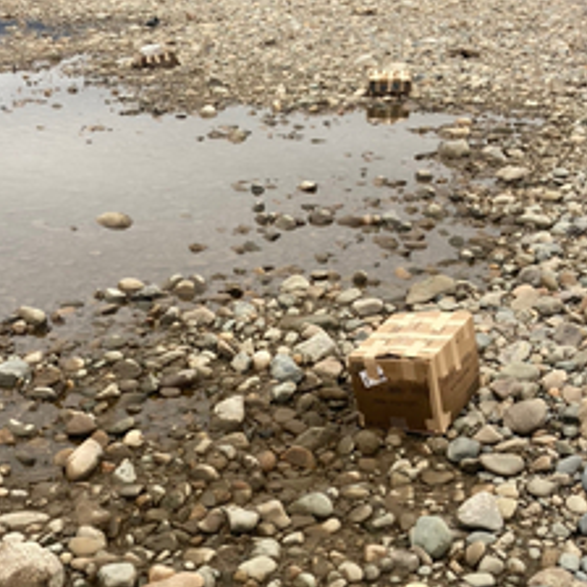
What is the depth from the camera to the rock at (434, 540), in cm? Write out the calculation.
Edges: (412, 526), (451, 548)
True span parallel to the image plane ≈ 25.1 cm
Apparent span = √((451 - 412)² + (548 - 526)²) = 45 px
Focal length ≈ 840 px
Depth = focal length · true span / apparent span = 840 · 25.1 / 45 = 468.5 cm
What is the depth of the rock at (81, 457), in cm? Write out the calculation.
Edges: (66, 477), (100, 444)
True span parallel to the image plane ≈ 31.7 cm
Apparent span = √((100 - 66)² + (477 - 444)²) = 47 px
Depth = focal length · true span / apparent span = 840 · 31.7 / 47 = 566.6 cm
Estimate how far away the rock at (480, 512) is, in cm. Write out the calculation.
Edges: (456, 515), (503, 515)
True span parallel to the image plane ≈ 26.9 cm
Apparent span = 503 - 456 = 47 px
Depth = focal length · true span / apparent span = 840 · 26.9 / 47 = 480.8 cm
